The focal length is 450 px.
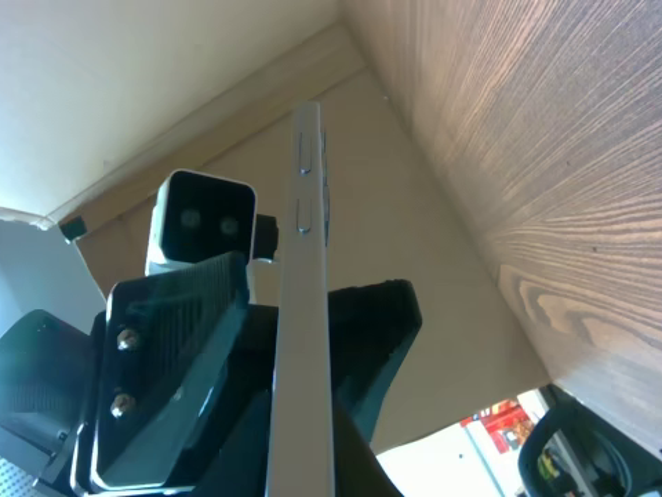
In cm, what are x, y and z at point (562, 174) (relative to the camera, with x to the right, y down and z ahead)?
(17.9, -5.7, 35.9)

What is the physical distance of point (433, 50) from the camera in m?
0.48

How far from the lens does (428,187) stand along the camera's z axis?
80.6 centimetres

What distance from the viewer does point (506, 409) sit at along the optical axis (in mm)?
1920

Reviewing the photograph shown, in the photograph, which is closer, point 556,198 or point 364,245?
point 556,198

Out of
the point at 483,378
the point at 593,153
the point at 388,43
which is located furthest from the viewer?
the point at 483,378

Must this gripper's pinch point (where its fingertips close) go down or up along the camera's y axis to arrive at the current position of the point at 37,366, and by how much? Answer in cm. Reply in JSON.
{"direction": "down", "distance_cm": 2.1}

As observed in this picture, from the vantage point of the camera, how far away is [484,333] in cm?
79.0

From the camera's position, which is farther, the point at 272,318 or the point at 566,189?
the point at 566,189

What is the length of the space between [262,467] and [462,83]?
0.46 meters

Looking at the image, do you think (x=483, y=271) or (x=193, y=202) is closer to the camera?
(x=193, y=202)

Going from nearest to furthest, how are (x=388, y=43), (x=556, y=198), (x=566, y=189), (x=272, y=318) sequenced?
(x=272, y=318) < (x=566, y=189) < (x=556, y=198) < (x=388, y=43)

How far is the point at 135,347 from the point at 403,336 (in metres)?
0.08

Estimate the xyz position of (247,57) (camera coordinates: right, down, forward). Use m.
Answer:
(-0.157, -0.358, 0.824)

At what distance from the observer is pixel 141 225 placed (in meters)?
0.97

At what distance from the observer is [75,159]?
2.738 feet

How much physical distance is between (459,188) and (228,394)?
598 mm

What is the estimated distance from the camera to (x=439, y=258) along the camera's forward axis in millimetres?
800

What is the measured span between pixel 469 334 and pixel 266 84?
1.990 ft

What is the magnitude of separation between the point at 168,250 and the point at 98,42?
57.3 centimetres

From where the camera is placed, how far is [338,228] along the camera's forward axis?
0.83 meters

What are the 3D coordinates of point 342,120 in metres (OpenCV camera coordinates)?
(0.021, -0.240, 0.844)

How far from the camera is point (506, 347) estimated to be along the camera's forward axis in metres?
0.79

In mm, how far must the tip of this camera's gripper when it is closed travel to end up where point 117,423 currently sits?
61

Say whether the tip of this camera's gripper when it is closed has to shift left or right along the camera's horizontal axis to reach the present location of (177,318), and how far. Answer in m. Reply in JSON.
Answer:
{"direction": "left", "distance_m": 0.037}

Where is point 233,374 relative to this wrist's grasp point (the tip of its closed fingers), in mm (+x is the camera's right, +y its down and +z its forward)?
(-32, 16, 82)

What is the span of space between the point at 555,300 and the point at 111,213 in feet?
2.89
